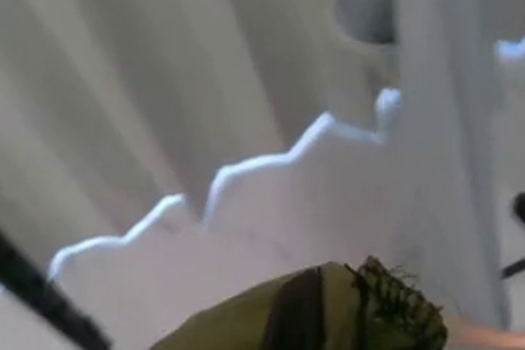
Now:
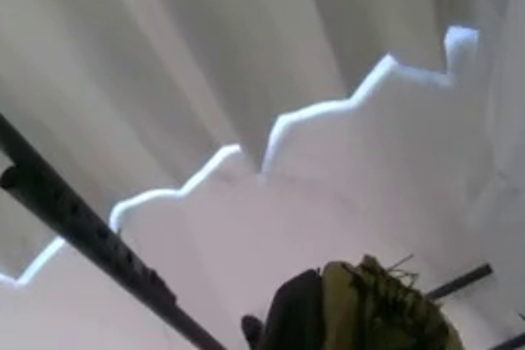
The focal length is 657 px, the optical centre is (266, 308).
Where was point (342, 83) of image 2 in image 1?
[281, 139]
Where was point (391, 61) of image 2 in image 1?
[328, 119]
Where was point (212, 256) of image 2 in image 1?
[153, 303]
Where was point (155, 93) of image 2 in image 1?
[99, 144]
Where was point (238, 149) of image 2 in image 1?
[180, 199]
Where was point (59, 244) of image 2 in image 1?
out of view
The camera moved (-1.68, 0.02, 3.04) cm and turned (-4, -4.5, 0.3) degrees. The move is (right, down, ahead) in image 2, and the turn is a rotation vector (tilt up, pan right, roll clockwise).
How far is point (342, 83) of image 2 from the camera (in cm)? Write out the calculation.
Match in image 1: (281, 139)
Lens distortion: small
With the camera's turn undone = (281, 139) rotated by (4, 4.5, -0.3) degrees = (333, 88)
Disparity in x = 333 − 342 = -9 px, too small to triangulate
Depth ≈ 136.9 cm
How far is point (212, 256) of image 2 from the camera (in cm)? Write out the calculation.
Match in image 1: (153, 303)
Lens distortion: small
With the camera's turn undone = (153, 303) rotated by (4, 4.5, -0.3) degrees = (205, 258)
Disparity in x = 205 − 212 = -7 px, too small to triangulate
Depth ≈ 138.2 cm
